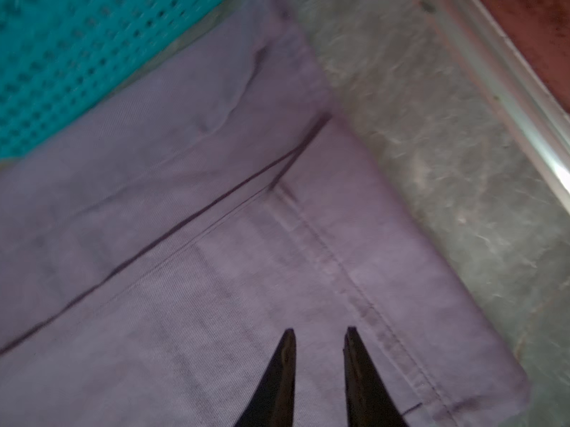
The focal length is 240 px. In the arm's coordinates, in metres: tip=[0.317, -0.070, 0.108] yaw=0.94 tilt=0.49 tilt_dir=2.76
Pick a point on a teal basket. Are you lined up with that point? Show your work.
Teal basket: pixel (58, 49)
Going straight down, the gripper lands at: (330, 276)
Error right in the picture ≈ -0.159 m
Error up in the picture ≈ 0.139 m
Picture right, in the arm's axes = (cos(yaw), sin(yaw)) = (cos(0.94), sin(0.94)) = (0.590, 0.808)
Picture up, in the arm's axes = (-sin(yaw), cos(yaw)) = (-0.808, 0.590)
Move = error right × picture right + error up × picture up = -0.159 × (0.590, 0.808) + 0.139 × (-0.808, 0.590) = (-0.206, -0.046) m
Target = tip + move = (0.317, -0.070) + (-0.206, -0.046) = (0.111, -0.116) m
Length of the move = √((-0.206)² + (-0.046)²) = 0.211 m
Lined up (within 0.02 m)? 0.211 ≥ 0.02, so no
